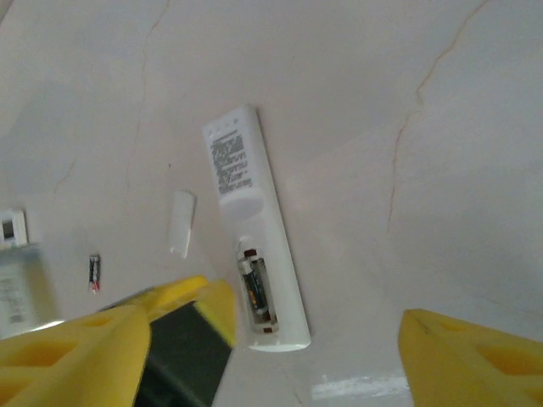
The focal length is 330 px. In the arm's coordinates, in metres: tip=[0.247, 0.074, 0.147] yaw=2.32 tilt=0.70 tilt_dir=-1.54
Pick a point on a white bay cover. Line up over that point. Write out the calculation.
White bay cover: pixel (181, 222)
Where the gripper would land: (388, 252)
Offset right in the image: about -0.185 m
Offset up in the image: about 0.010 m
Image right, in the arm's axes = (cos(yaw), sin(yaw)) = (cos(2.32), sin(2.32)) = (-0.681, 0.732)
Image up, in the arm's axes = (-sin(yaw), cos(yaw)) = (-0.732, -0.681)
Move = offset right * image right + offset up * image up = -0.185 * (-0.681, 0.732) + 0.010 * (-0.732, -0.681) = (0.119, -0.142) m
Goal = tip + move = (0.247, 0.074) + (0.119, -0.142) = (0.366, -0.068) m
Distance to move = sqrt(0.119^2 + (-0.142)^2) = 0.185 m
Already lined up (within 0.02 m)? 0.185 >= 0.02, so no
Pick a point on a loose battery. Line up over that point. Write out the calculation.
Loose battery: pixel (93, 273)
Where the gripper would land: (388, 252)
Offset right in the image: about -0.333 m
Offset up in the image: about -0.057 m
Image right, in the arm's axes = (cos(yaw), sin(yaw)) = (cos(2.32), sin(2.32)) = (-0.681, 0.732)
Image up, in the arm's axes = (-sin(yaw), cos(yaw)) = (-0.732, -0.681)
Move = offset right * image right + offset up * image up = -0.333 * (-0.681, 0.732) + (-0.057) * (-0.732, -0.681) = (0.268, -0.205) m
Goal = tip + move = (0.247, 0.074) + (0.268, -0.205) = (0.515, -0.131) m
Distance to move = sqrt(0.268^2 + (-0.205)^2) = 0.337 m
Already lined up (within 0.02 m)? 0.337 >= 0.02, so no
